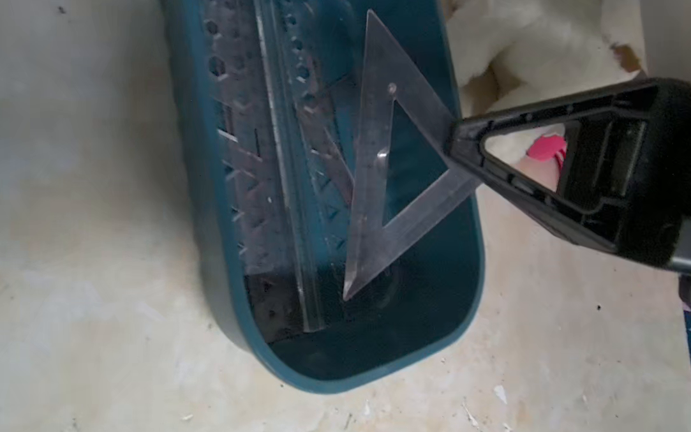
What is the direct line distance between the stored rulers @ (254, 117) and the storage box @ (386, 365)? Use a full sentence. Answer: The vector from the stored rulers @ (254, 117) to the storage box @ (386, 365) has a length of 0.151 m.
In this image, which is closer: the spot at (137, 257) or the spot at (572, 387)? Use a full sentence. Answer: Looking at the spot at (137, 257) and the spot at (572, 387), the camera sits closer to the spot at (137, 257).
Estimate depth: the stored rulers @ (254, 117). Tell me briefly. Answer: The depth of the stored rulers @ (254, 117) is 0.254 m.
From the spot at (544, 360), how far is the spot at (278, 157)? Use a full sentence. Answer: The vector from the spot at (544, 360) to the spot at (278, 157) has a length of 0.324 m.
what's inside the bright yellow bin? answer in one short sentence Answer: the bin is actually dark teal, not yellow, and it has clear rulers and stencils in it.
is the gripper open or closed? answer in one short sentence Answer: it looks closed, with its tip at the edge of a clear triangle.
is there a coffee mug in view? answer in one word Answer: no
